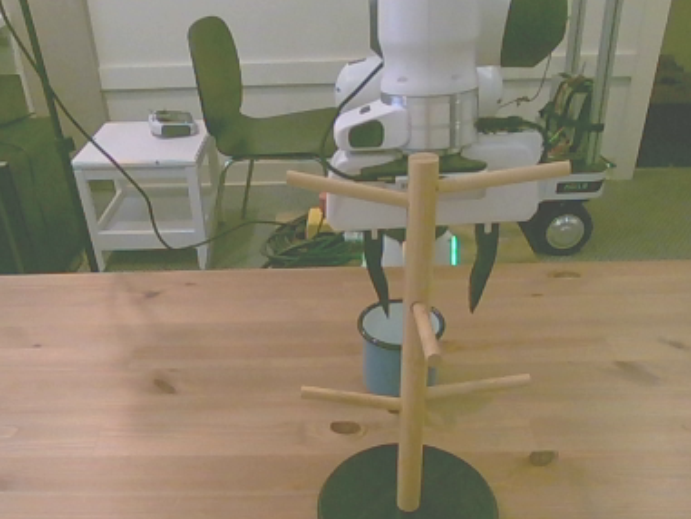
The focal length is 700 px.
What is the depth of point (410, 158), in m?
0.639
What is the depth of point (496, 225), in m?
0.669
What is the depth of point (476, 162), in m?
0.635
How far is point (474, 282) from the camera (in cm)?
69.8
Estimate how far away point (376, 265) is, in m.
0.694
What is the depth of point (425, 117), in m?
0.594
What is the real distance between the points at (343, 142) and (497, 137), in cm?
14.2
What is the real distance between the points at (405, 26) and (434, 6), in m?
0.027
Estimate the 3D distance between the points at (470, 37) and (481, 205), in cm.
15.1
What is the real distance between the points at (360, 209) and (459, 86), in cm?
14.1
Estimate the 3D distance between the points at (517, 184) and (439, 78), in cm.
12.7
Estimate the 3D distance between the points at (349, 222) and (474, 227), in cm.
12.0
